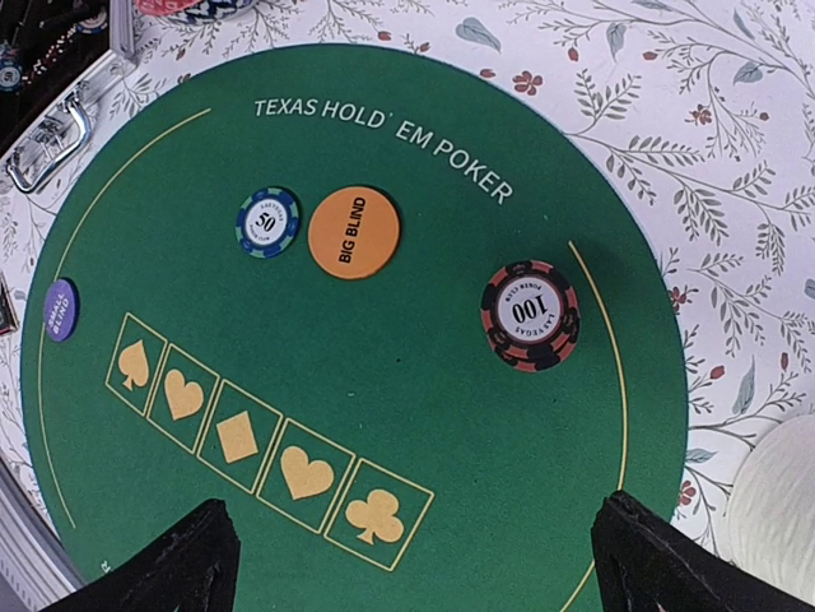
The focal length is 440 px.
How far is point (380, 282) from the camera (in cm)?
22.0
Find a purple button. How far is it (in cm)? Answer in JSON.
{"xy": [60, 309], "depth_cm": 25.5}
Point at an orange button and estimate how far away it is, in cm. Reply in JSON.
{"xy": [354, 223], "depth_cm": 22.0}
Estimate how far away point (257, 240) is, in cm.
23.0
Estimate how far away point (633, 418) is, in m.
0.20
